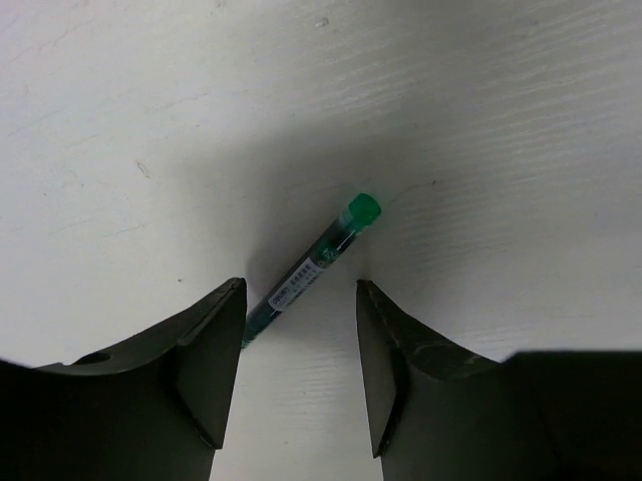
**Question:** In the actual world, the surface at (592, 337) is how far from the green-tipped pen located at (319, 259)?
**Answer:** ~0.102 m

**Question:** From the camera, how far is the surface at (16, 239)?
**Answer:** ~0.174 m

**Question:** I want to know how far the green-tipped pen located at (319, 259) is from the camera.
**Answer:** ~0.136 m

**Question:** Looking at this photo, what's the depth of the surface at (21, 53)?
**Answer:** ~0.120 m

